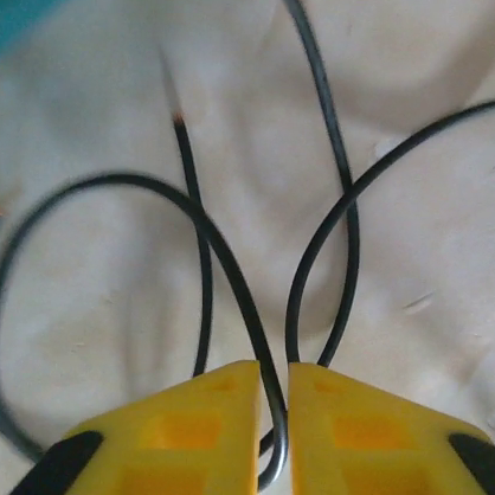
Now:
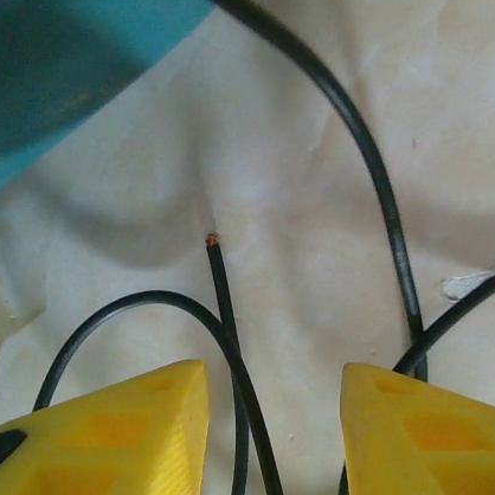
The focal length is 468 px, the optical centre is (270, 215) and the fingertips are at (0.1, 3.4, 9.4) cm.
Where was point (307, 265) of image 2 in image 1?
[260, 139]
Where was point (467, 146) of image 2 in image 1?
[391, 31]
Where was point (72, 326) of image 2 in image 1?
[53, 202]
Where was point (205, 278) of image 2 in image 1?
[173, 152]
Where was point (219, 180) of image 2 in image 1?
[182, 63]
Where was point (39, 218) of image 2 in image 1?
[19, 99]
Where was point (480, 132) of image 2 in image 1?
[401, 18]
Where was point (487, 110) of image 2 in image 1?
[407, 0]
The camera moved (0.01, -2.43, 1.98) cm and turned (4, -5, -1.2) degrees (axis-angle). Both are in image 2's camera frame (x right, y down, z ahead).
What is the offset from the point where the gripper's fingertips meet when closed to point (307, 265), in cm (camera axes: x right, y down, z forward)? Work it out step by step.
Same point in image 1: (260, 139)
Lens distortion: small
With the camera's turn undone = (260, 139) rotated by (-4, 5, 1.2) degrees = (302, 172)
Disparity in y = 172 − 265 = -93 px
Pixels from centre = 172 − 215 = -43 px
Depth = (focal length × move down − pixels from centre × move ahead) ÷ disparity = (468 × (-2.43) − (-43) × 1.98) ÷ (-93) = (-1137.24 − (-85.14)) ÷ (-93) = -1052.1 ÷ (-93) = 11.3 cm
Right of the camera = (x − centre x) × depth ÷ focal length = (307 − 270) × 11.3 ÷ 468 = 0.9 cm
Down from the camera = (y − centre y) × depth ÷ focal length = (265 − 215) × 11.3 ÷ 468 = 1.2 cm
Offset = (right, down, depth) − fingertips = (0.9, 1.2, 11.3) − (0.1, 3.4, 9.4) = (0.8, -2.2, 1.9) cm
Between the fingers? no
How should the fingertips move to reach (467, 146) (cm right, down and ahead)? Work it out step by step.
Same point in image 1: (391, 31)
Lens distortion: small
With the camera's turn undone = (391, 31) rotated by (-4, 5, 1.2) degrees = (436, 66)
Disparity in y = 66 − 146 = -80 px
Pixels from centre = 66 − 215 = -149 px
Depth = (focal length × move down − pixels from centre × move ahead) ÷ disparity = (468 × (-2.43) − (-149) × 1.98) ÷ (-80) = (-1137.24 − (-295.02)) ÷ (-80) = -842.22 ÷ (-80) = 10.5 cm
Right of the camera = (x − centre x) × depth ÷ focal length = (467 − 270) × 10.5 ÷ 468 = 4.4 cm
Down from the camera = (y − centre y) × depth ÷ focal length = (146 − 215) × 10.5 ÷ 468 = -1.5 cm
Offset = (right, down, depth) − fingertips = (4.4, -1.5, 10.5) − (0.1, 3.4, 9.4) = (4.3, -4.9, 1.1) cm
Between the fingers? no
